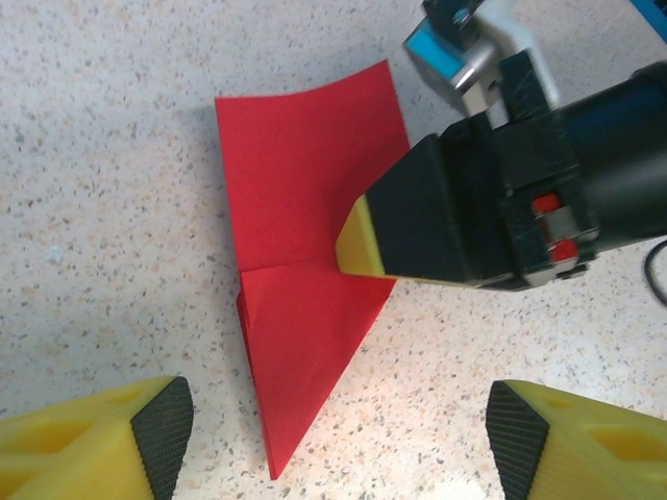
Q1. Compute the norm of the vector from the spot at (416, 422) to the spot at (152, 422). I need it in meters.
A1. 0.172 meters

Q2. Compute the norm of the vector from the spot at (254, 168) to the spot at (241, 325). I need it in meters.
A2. 0.090 meters

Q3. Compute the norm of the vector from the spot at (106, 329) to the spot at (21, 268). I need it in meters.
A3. 0.049 meters

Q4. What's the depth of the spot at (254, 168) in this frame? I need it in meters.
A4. 0.234 meters

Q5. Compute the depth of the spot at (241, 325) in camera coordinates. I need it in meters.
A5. 0.208 meters

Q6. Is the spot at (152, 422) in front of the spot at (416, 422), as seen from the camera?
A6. yes

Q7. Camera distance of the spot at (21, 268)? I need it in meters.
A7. 0.189 meters

